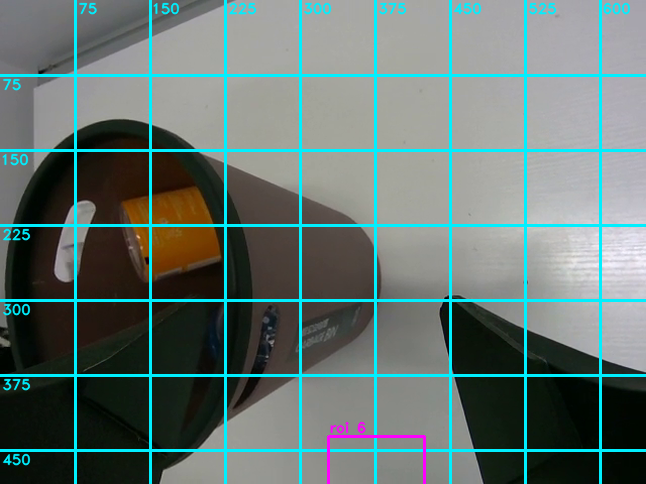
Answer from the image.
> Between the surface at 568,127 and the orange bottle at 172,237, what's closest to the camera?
the orange bottle at 172,237
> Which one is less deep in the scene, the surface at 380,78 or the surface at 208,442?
the surface at 380,78
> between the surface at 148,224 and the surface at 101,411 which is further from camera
the surface at 148,224
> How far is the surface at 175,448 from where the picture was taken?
around 11.9 cm
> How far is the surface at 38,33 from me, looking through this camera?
around 65.2 cm
